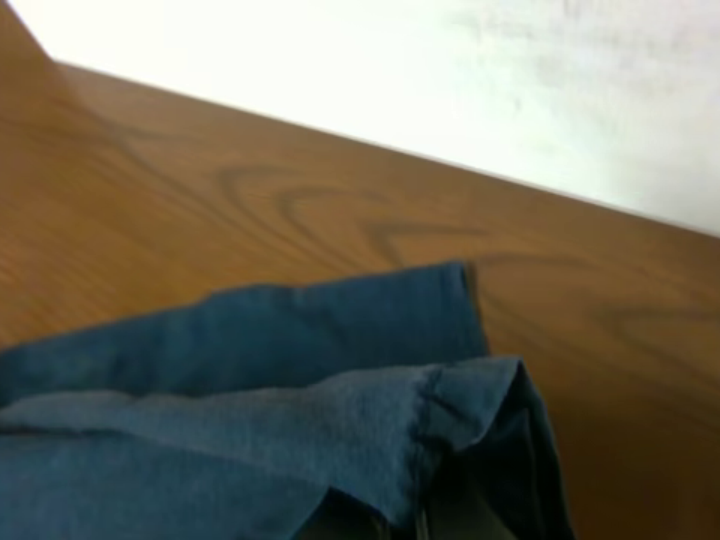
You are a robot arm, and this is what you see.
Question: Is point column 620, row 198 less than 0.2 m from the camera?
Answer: No.

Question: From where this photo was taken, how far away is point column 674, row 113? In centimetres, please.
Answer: 29.5 cm.

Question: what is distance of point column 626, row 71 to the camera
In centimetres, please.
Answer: 29.4 cm.

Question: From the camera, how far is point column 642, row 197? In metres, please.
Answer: 0.353 m.

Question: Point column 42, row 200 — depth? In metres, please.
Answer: 0.561 m.

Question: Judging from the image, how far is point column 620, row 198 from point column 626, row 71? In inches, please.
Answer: 4.2 in.

